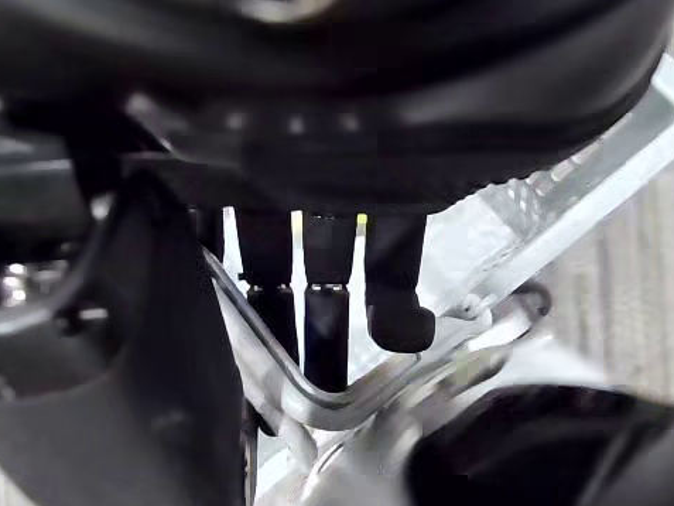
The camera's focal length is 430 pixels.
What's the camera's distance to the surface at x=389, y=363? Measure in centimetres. 12.3 centimetres
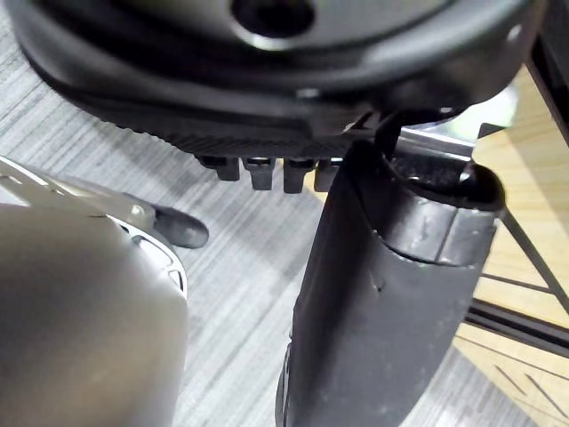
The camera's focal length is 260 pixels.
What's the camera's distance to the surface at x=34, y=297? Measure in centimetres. 12.3 centimetres
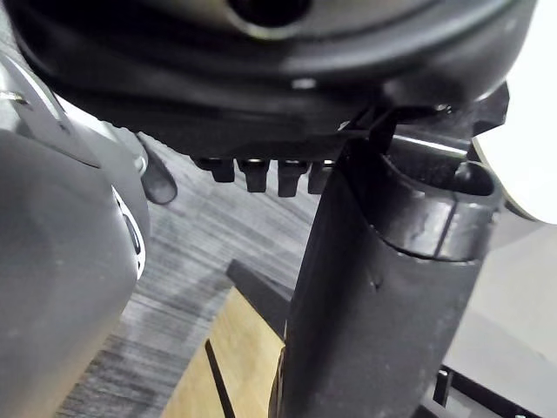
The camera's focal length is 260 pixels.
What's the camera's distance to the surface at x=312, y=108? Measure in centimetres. 5.0 centimetres
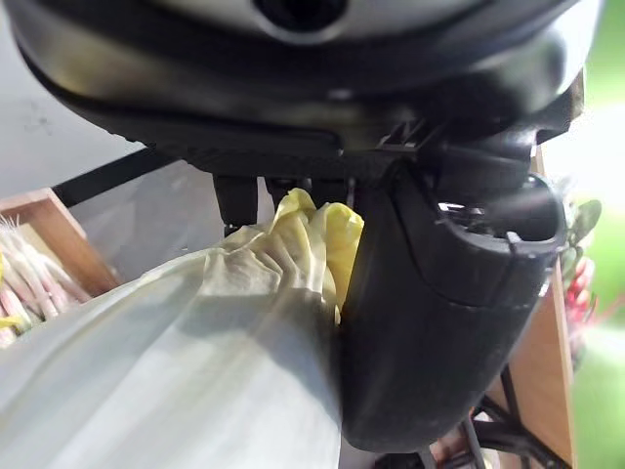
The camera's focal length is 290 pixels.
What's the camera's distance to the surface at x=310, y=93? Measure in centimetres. 4.2 centimetres
